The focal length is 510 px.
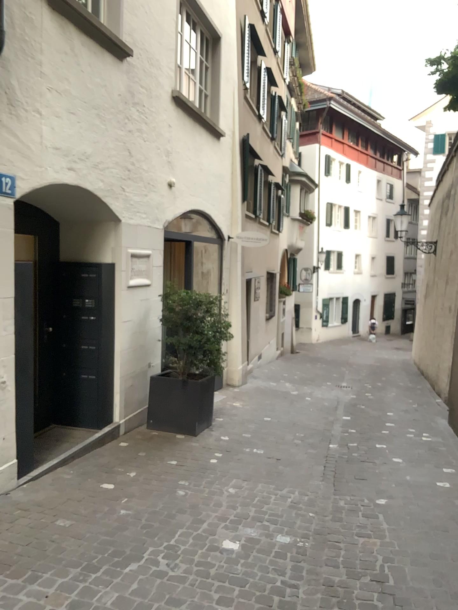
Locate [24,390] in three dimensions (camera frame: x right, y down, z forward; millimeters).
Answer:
(-1592, 677, 3938)

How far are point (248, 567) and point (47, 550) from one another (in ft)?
3.79

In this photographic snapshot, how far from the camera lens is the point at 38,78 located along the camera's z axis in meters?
3.87

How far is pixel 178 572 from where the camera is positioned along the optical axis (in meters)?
2.82

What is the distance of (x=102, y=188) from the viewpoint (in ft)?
16.0

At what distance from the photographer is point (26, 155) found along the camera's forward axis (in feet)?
12.4

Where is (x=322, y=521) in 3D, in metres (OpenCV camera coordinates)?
(0.64, 1.53, 3.57)

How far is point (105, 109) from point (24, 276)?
1.94m

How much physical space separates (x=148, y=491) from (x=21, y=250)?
2.07 m

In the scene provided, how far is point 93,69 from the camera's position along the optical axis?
4629 millimetres

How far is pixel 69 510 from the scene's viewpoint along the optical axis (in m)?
3.47

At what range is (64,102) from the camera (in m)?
4.22

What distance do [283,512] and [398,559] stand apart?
88cm

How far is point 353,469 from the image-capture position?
15.2 ft

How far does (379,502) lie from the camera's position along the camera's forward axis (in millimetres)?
3922

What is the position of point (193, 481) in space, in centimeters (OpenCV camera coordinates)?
(-30, 146, 418)
